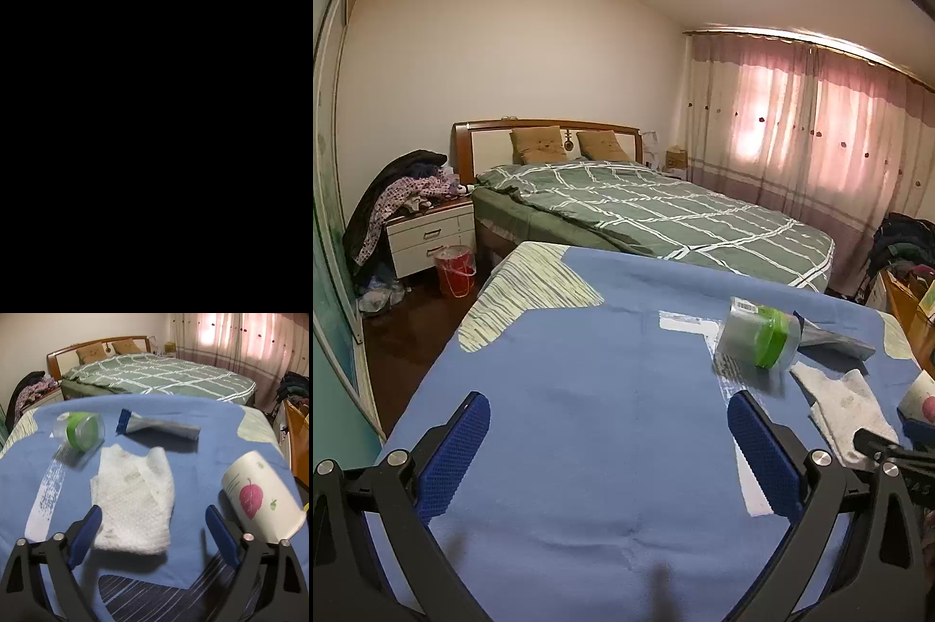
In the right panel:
Question: Which is further into the scene, the jar seen at x=760, y=335 or the nightstand seen at x=431, y=237?
Options: the jar | the nightstand
Answer: the nightstand

Question: Measure how far the surface at x=758, y=246 and the surface at x=625, y=339 are from each other.
Options: 116.4 centimeters | 258.9 centimeters | 173.6 centimeters
Answer: 116.4 centimeters

Question: Could you check if the green checked quilt seen at x=655, y=216 is closer to the camera than 60 centimeters?
Options: Yes | No
Answer: No

